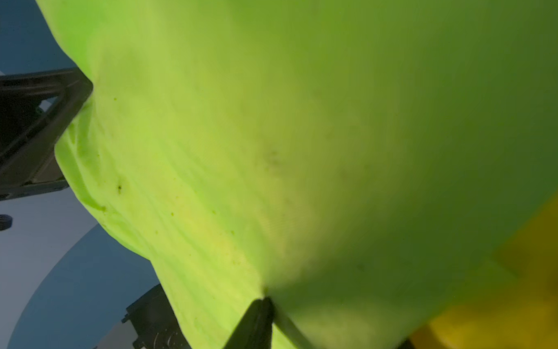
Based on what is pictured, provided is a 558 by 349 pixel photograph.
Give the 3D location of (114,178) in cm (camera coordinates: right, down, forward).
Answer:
(-9.3, 0.2, 16.8)

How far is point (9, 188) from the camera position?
19.7cm

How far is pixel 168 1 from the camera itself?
0.071 meters

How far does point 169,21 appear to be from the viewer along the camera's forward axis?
0.239 ft

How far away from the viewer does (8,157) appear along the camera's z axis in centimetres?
18.0

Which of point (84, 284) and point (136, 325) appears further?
point (84, 284)

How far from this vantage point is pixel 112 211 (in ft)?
0.611

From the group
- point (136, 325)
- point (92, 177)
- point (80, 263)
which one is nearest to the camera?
point (92, 177)

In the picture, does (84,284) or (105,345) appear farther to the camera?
(84,284)

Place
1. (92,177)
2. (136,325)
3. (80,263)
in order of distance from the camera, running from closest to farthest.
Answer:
(92,177), (136,325), (80,263)

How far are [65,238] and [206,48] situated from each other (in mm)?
687

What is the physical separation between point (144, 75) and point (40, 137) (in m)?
0.129

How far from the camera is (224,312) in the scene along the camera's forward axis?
0.124 metres

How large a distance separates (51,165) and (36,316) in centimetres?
55.8

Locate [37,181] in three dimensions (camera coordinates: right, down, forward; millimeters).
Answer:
(-165, 4, 207)

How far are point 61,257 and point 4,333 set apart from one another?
0.141 metres

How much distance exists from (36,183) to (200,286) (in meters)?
0.160

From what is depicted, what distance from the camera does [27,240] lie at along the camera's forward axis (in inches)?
22.32

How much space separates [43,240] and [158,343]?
363 millimetres

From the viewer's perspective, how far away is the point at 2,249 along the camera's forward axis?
21.69 inches

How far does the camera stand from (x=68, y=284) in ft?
2.003

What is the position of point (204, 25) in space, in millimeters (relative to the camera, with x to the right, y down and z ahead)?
(-17, -32, 64)
